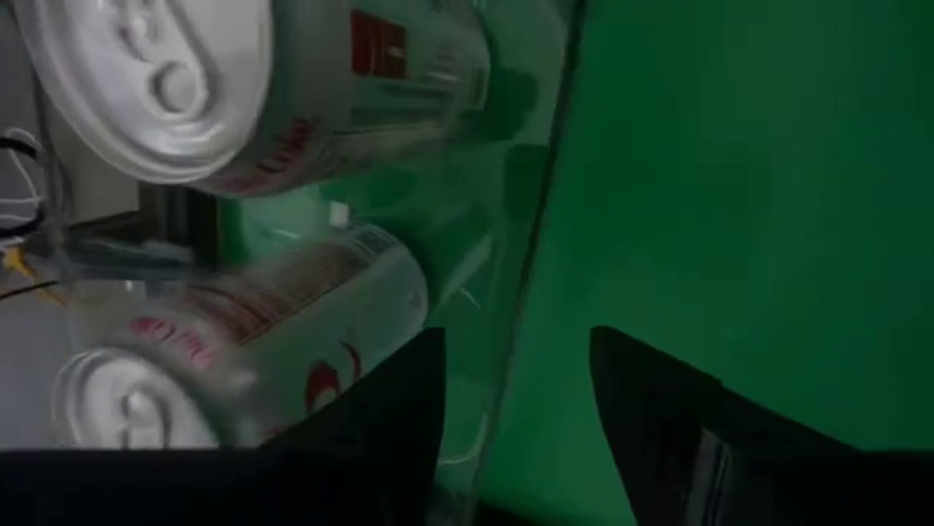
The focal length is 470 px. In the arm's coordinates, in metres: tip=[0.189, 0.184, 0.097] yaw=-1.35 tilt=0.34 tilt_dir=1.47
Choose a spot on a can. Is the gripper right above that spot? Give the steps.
Can: at (235, 97)
Where the gripper would land: (570, 256)
Offset right in the image ≈ -0.048 m
Offset up in the image ≈ 0.055 m
Image right, in the arm's axes = (cos(yaw), sin(yaw)) = (cos(-1.35), sin(-1.35)) = (0.219, -0.976)
Image up, in the arm's axes = (-sin(yaw), cos(yaw)) = (0.976, 0.219)
Move = offset right × image right + offset up × image up = -0.048 × (0.219, -0.976) + 0.055 × (0.976, 0.219) = (0.043, 0.059) m
Goal = tip + move = (0.189, 0.184) + (0.043, 0.059) = (0.232, 0.243) m
Distance to move = √(0.043² + 0.059²) = 0.073 m
Lined up (within 0.02 m)? 0.073 ≥ 0.02, so no
